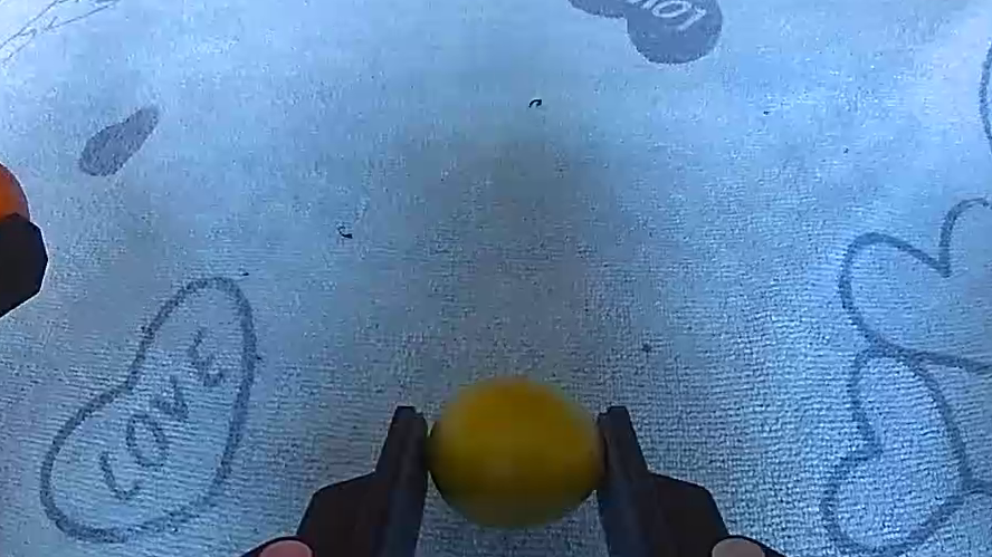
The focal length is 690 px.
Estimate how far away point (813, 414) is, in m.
0.146
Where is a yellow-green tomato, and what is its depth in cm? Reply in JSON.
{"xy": [509, 454], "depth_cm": 10.6}
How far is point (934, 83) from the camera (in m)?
0.217
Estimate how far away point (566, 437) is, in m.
0.107
